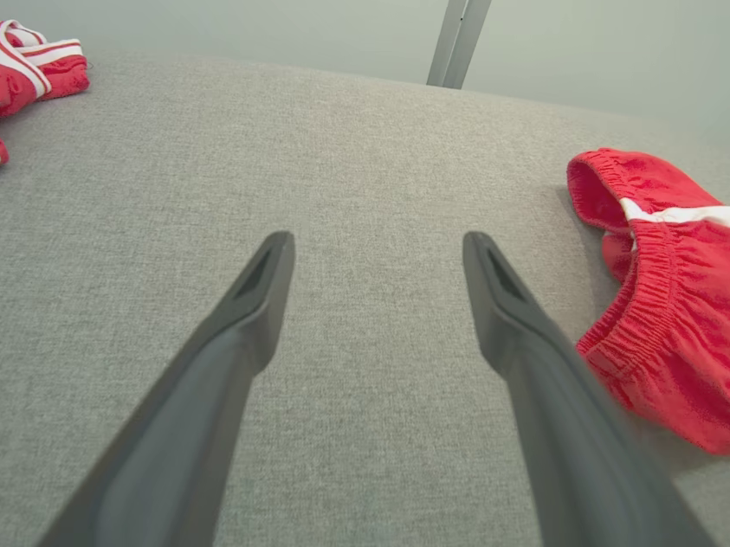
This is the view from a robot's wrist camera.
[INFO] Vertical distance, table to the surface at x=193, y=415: 11.4cm
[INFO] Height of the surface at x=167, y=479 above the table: 11.4cm
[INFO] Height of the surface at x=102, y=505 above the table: 11.6cm
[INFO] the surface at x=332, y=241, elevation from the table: 0.0cm
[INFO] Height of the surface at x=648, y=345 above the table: 3.9cm
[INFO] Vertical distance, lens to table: 18.1cm
